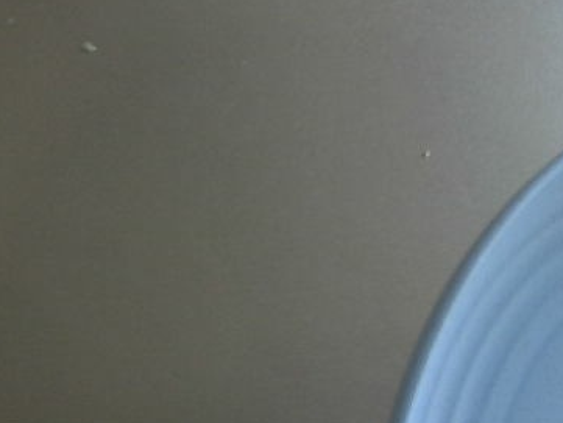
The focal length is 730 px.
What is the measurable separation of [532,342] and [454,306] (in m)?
0.031

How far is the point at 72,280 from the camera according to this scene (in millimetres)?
218

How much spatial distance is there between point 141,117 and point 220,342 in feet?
0.247

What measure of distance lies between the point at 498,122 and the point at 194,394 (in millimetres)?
158

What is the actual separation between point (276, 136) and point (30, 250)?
0.284 ft

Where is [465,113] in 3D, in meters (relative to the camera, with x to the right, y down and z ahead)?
(0.072, -0.038, 0.280)

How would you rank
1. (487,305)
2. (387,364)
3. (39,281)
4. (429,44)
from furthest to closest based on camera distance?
1. (429,44)
2. (387,364)
3. (39,281)
4. (487,305)

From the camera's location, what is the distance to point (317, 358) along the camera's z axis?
0.245 m

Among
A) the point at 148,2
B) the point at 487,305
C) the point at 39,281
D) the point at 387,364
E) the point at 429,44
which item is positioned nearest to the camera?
the point at 487,305

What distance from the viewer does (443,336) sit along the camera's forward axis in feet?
0.523

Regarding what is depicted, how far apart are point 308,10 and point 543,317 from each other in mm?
138

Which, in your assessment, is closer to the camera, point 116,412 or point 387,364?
point 116,412

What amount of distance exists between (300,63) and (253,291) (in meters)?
0.081

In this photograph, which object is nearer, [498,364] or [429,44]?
[498,364]

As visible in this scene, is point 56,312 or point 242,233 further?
point 242,233

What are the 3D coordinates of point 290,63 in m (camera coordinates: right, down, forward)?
(0.003, -0.052, 0.252)

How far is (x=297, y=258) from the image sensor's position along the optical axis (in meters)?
0.246

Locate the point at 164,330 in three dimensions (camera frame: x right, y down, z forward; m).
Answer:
(-0.036, 0.036, 0.226)

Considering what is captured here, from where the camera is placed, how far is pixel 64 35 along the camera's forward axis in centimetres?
22.4

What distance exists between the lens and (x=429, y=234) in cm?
26.7

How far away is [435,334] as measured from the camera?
0.523 feet

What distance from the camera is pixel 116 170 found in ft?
0.741

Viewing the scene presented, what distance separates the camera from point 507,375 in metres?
0.175
